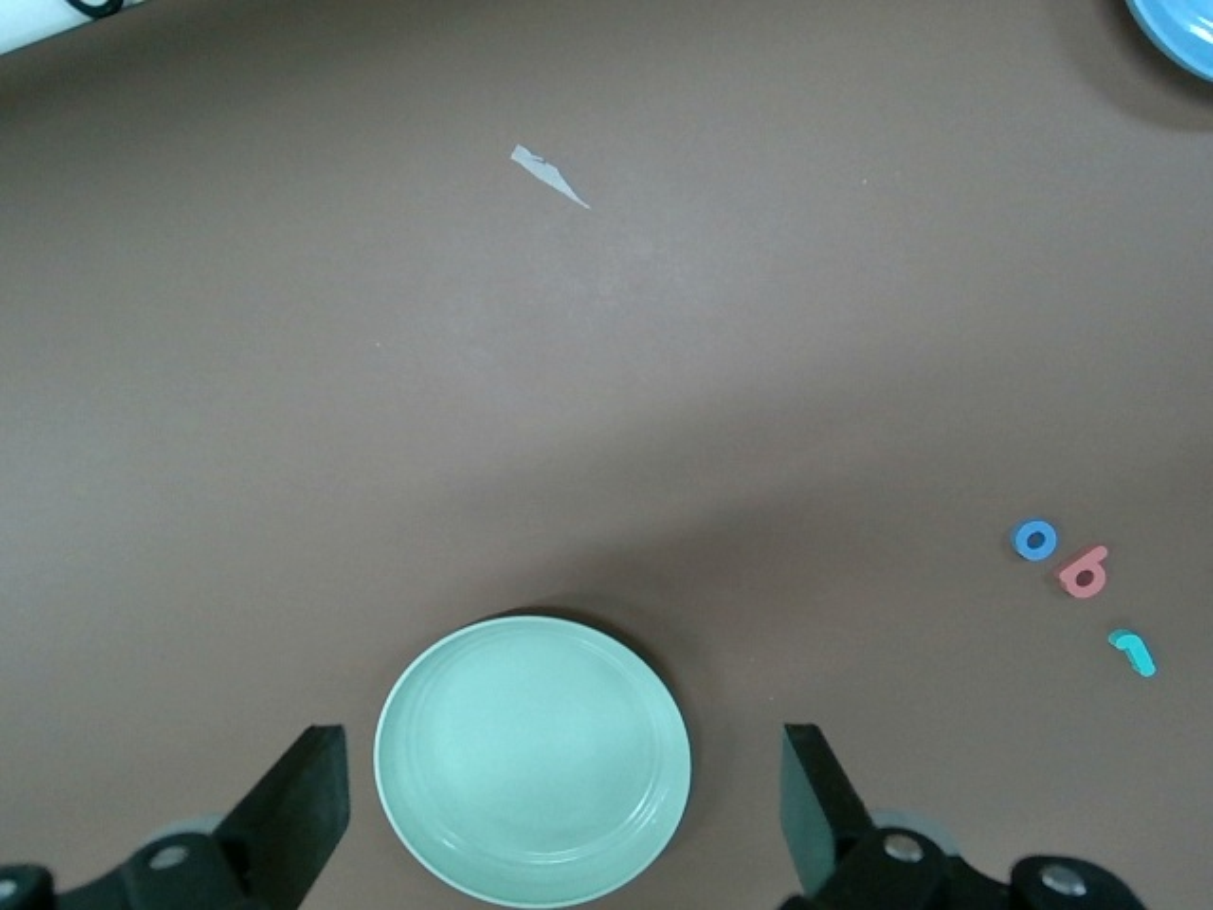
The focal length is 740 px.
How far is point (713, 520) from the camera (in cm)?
45.2
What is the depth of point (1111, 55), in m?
0.41
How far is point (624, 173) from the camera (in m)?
0.42
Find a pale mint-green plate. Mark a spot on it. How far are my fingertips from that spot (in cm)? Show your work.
Where the fingertips would meet: at (566, 741), depth: about 16.4 cm
Pale mint-green plate: at (533, 747), depth: about 47.4 cm
Forward = object depth - fingertip depth = 47.4 - 16.4 = 31.0 cm
Right of the fingertips: about -4.1 cm
Down from the fingertips: about 12.2 cm
Distance = sqrt(forward^2 + right^2 + down^2) = sqrt(31.0^2 + (-4.1)^2 + 12.2^2) = 33.6 cm
